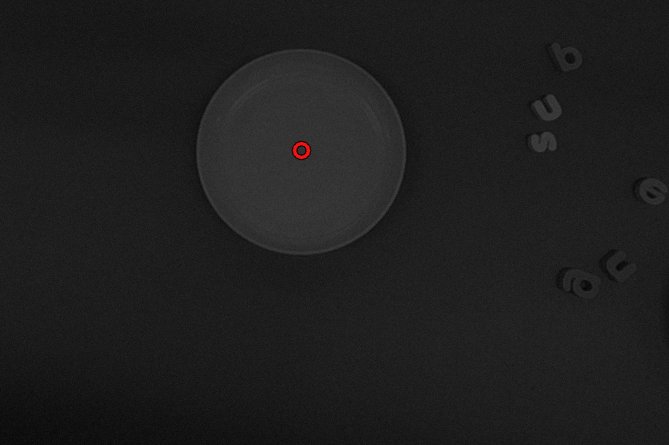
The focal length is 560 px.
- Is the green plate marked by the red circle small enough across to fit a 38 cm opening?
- Yes
